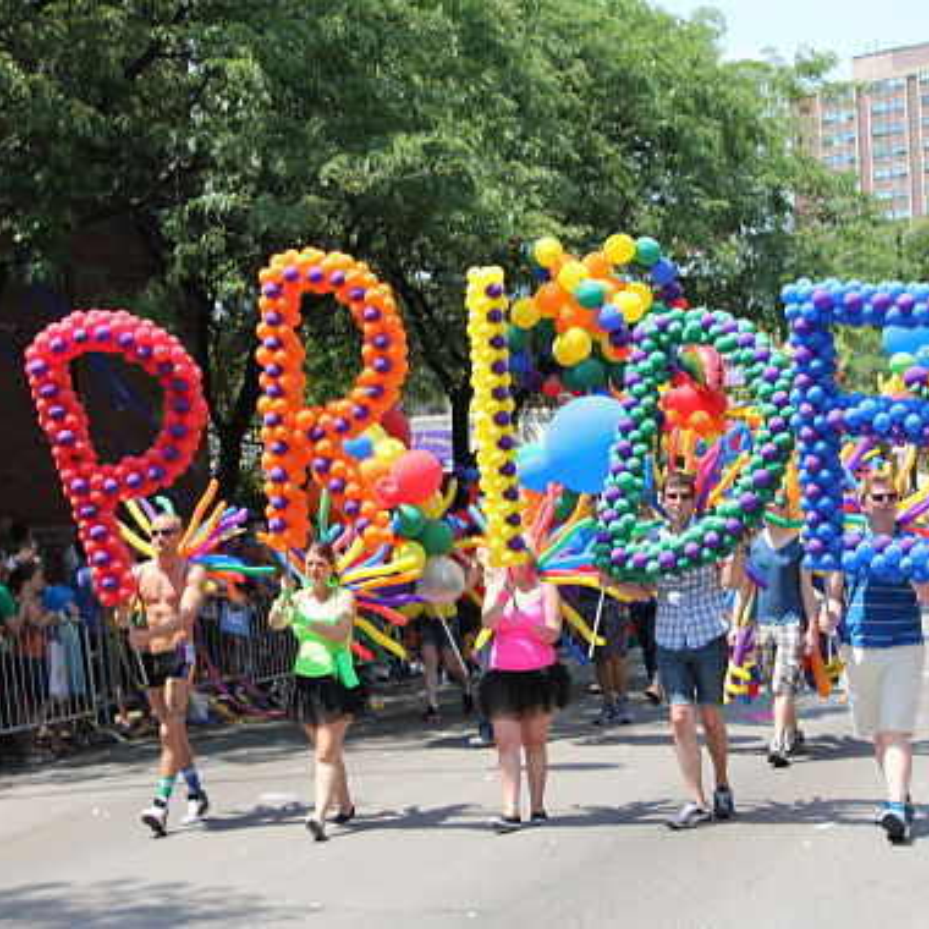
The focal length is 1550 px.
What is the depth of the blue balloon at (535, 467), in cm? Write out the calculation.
Edges: (527, 442), (537, 492)
True span ≈ 34.3 cm
Span in pixels = sqrt((537 - 527)^2 + (492 - 442)^2) = 51 px
Depth = focal length * true span / span in pixels = 1550 * 34.3 / 51 = 1042.5 cm
